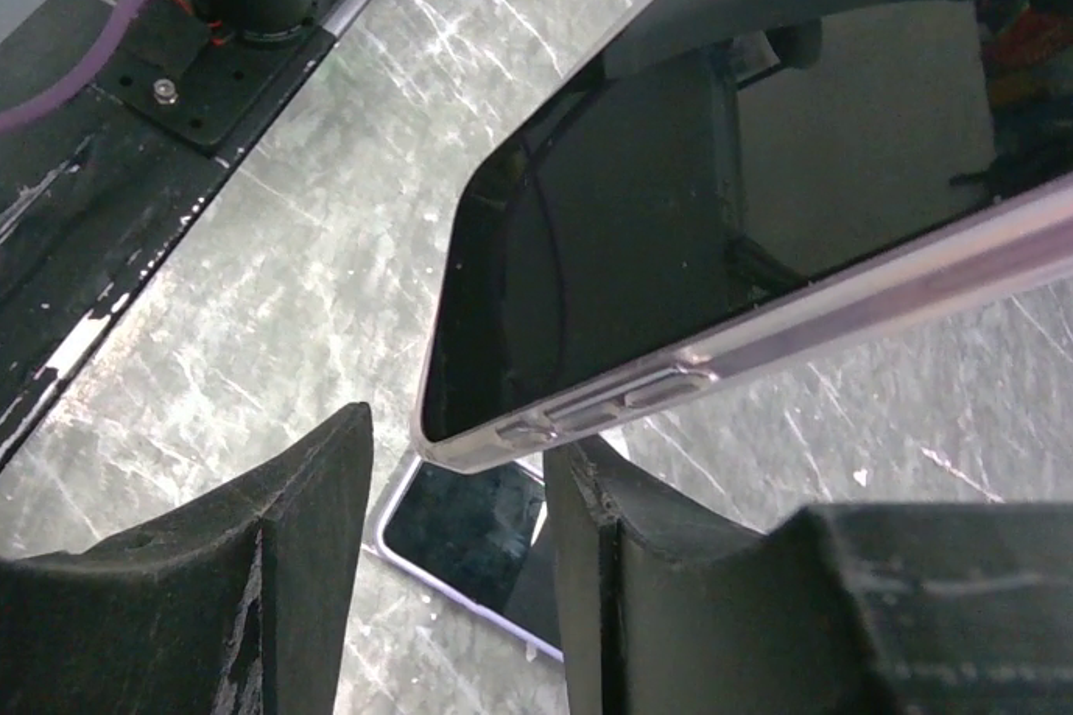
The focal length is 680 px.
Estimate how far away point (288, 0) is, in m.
0.37
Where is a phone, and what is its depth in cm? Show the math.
Location: (464, 524)
Endpoints: (460, 603), (533, 474)
Size in the image = sqrt((533 - 460)^2 + (603 - 474)^2) = 148 px
Physical size ≈ 7.3 cm
Depth = focal length * physical size / size in the image = 680 * 7.3 / 148 = 33.5 cm
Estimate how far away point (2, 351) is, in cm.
30.0
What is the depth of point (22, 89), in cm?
33.5
